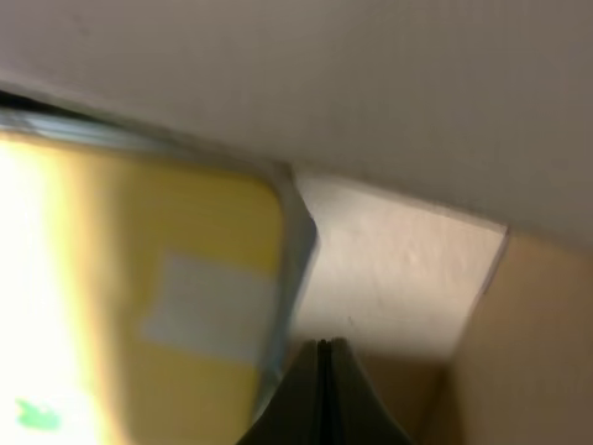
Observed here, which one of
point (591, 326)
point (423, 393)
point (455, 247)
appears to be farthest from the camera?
point (423, 393)

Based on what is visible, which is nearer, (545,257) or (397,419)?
(545,257)

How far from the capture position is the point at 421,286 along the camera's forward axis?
0.558ft

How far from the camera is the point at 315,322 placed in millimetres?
174

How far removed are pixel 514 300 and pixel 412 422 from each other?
0.278 feet

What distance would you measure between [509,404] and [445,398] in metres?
0.044

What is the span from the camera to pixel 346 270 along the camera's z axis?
16.7 cm

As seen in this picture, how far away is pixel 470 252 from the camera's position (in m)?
0.166

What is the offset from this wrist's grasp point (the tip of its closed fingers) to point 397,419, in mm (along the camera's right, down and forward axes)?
(42, 61, 97)

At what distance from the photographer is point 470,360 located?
16.7 centimetres

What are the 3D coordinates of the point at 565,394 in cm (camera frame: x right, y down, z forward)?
(8.2, 5.3, 11.6)

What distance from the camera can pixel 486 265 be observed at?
0.167 meters

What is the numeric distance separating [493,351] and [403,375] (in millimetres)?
46

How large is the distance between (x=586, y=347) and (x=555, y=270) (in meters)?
0.029

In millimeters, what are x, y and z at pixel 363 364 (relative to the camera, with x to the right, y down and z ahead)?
(31, 65, 182)

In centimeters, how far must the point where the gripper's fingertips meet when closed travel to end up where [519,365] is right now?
8.7

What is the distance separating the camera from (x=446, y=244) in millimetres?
164

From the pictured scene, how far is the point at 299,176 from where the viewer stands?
0.155 meters

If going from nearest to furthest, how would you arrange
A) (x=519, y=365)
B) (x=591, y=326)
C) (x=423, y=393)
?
(x=591, y=326) < (x=519, y=365) < (x=423, y=393)

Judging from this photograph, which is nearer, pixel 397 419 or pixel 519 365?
pixel 519 365

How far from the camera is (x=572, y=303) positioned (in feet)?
0.399

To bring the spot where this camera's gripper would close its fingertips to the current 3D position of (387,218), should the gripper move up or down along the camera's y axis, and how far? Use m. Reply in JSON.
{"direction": "up", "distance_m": 0.036}

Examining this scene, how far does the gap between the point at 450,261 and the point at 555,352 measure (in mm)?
54

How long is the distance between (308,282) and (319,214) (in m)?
0.030

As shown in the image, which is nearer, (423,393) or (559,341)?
(559,341)

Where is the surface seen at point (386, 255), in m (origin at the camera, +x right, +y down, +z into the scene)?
(0.038, 0.014, 0.165)
